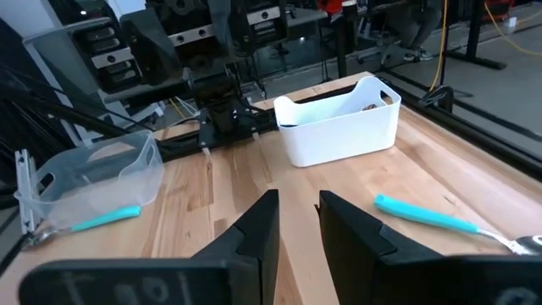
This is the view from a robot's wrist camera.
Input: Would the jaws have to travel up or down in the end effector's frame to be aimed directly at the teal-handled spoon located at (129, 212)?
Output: down
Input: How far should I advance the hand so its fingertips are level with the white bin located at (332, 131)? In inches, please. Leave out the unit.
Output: 12.3
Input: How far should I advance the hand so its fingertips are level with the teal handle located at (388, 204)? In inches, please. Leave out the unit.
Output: 7.8
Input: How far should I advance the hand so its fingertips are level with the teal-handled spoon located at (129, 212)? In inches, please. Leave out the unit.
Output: 11.0
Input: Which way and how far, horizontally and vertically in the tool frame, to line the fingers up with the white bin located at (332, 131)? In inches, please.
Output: 2.9 right, 2.5 down
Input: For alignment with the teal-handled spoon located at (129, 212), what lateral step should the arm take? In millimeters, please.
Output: 248 left
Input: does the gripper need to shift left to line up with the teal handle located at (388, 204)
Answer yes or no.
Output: No
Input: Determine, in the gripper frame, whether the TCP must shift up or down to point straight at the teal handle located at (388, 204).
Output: down
